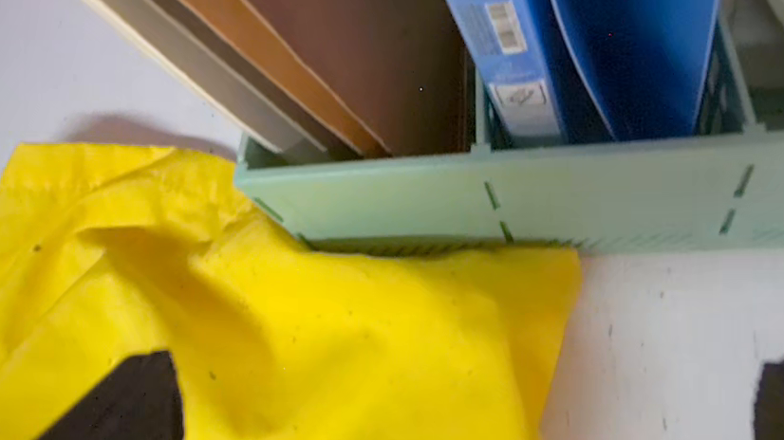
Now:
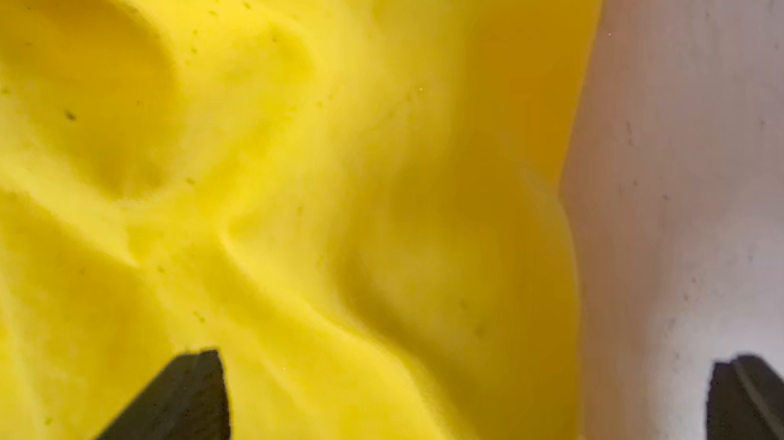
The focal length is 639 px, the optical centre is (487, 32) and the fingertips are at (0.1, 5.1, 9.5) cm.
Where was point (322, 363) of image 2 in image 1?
out of view
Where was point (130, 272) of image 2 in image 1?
out of view
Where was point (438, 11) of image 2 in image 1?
[496, 331]
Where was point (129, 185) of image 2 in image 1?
[249, 429]
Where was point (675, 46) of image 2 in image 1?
[593, 365]
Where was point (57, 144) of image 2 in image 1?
[202, 396]
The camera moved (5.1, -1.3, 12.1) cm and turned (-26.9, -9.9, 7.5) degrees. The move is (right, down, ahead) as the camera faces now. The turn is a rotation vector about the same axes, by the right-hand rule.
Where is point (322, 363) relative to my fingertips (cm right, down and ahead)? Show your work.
In image 1: out of view, so can't triangulate
Depth: about 14.1 cm
Right of the camera: about -3.6 cm
Down from the camera: about 6.8 cm
Offset = (right, down, depth) - fingertips = (-3.6, 6.8, 14.1) - (0.1, 5.1, 9.5) = (-3.7, 1.7, 4.6) cm
If I closed now, would that point be between the fingertips? no
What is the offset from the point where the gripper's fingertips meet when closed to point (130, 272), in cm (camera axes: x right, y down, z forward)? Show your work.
In image 1: out of view, so can't triangulate
Depth: about 15.6 cm
Right of the camera: about -8.7 cm
Down from the camera: about 5.5 cm
Offset = (right, down, depth) - fingertips = (-8.7, 5.5, 15.6) - (0.1, 5.1, 9.5) = (-8.8, 0.4, 6.1) cm
If I closed now, would that point be between the fingertips? no
